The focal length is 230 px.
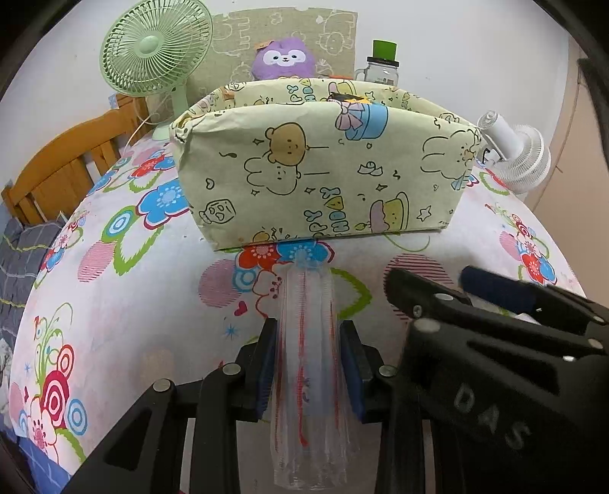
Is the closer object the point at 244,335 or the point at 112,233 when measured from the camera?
the point at 244,335

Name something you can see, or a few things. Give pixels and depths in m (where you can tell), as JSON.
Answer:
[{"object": "purple plush", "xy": [284, 57]}, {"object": "pale green cartoon-print fabric bin", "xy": [324, 167], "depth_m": 0.118}, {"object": "white fan", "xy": [522, 156]}, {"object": "wooden chair", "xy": [65, 160]}, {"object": "green fan", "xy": [156, 49]}]

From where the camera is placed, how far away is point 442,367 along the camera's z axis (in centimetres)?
4.5

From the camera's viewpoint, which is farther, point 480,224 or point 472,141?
point 480,224

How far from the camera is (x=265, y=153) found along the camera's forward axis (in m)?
0.11

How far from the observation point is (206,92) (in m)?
0.44

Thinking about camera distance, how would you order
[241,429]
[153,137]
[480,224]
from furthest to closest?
[153,137] > [480,224] > [241,429]

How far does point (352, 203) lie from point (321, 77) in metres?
0.50

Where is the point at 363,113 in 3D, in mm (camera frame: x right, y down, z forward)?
(28, -75, 95)

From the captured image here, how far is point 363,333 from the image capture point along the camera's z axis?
0.13 meters

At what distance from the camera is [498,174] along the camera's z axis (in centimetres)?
51.3

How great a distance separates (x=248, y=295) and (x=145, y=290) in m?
0.08

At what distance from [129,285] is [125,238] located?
0.216 feet

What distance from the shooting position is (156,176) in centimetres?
25.3

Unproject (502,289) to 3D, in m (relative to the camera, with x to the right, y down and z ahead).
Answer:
(0.115, 0.014, 0.102)

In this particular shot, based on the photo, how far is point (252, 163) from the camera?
0.11 metres

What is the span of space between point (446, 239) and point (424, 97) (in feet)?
2.06

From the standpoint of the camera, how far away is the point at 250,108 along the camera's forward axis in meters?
0.09
